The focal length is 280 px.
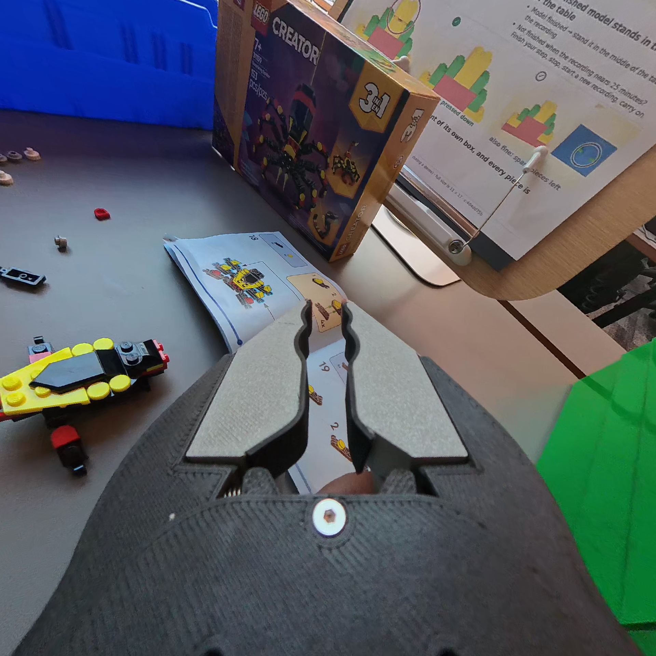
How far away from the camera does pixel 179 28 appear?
0.792 ft

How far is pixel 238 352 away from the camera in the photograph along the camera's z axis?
96 mm

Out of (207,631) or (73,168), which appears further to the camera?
(73,168)

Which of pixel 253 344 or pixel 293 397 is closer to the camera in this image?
pixel 293 397

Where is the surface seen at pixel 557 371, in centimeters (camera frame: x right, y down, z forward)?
(25.8, 4.9, 31.0)

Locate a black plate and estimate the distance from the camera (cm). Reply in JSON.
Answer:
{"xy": [23, 276], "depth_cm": 15.6}

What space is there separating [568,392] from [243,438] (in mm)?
363

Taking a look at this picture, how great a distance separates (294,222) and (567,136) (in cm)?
22.7

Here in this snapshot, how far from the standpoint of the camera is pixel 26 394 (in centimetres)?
11.4

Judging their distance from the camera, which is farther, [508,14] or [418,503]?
[508,14]

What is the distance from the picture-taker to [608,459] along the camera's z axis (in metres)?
0.16

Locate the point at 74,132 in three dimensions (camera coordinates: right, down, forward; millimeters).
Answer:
(-224, -172, 243)

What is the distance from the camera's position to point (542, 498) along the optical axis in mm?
57

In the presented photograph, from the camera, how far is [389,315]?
0.26 metres

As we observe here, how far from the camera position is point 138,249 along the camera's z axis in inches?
7.82

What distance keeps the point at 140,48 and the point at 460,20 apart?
273 mm

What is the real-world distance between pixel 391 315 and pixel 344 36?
207mm

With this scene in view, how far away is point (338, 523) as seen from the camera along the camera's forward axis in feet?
0.17

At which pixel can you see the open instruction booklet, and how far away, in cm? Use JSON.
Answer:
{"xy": [248, 280], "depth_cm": 19.9}

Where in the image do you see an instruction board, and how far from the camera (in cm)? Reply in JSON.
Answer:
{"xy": [532, 89], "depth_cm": 21.3}
